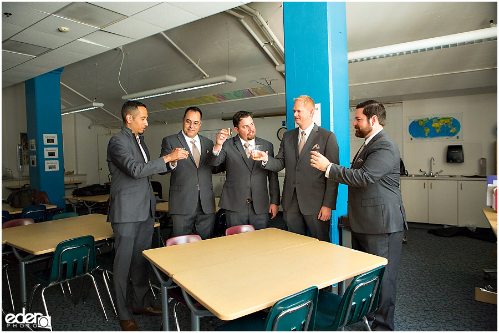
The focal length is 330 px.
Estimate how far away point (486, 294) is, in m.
3.24
